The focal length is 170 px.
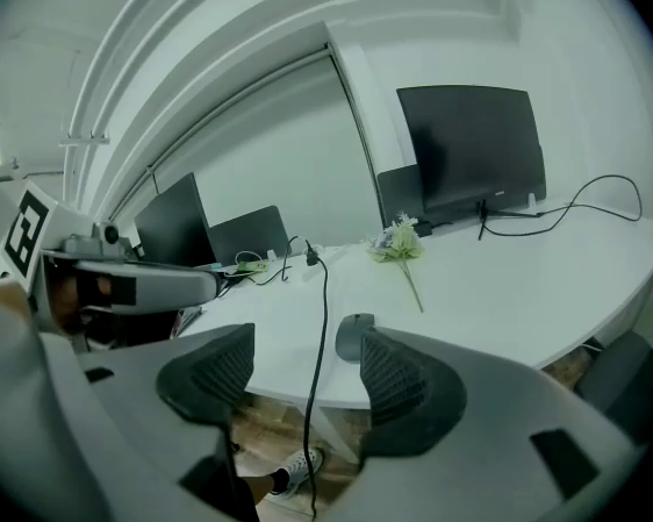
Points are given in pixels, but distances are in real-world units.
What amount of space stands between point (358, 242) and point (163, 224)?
36.46 inches

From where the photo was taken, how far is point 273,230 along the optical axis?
29.16 inches

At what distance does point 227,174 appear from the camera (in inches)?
36.82

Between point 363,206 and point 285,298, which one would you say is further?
point 363,206

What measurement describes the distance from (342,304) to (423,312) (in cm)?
16.4

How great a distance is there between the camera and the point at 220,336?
6.6cm

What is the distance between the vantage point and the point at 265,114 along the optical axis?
750 millimetres

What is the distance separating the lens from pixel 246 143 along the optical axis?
83.5cm

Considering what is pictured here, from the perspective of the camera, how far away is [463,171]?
1.367 feet

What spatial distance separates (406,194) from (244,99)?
105.0 cm

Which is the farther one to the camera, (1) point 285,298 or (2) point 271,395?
(1) point 285,298

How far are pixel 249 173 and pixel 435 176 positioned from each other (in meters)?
0.96

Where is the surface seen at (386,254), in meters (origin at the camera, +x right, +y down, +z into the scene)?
(0.171, -0.018, 0.495)

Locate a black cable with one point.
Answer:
(324, 319)

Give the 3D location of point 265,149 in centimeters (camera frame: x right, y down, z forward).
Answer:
(-33.8, -62.8, 83.7)

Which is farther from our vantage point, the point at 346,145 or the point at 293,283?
the point at 346,145

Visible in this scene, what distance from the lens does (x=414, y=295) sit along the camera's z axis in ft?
1.11

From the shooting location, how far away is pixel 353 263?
0.56 meters
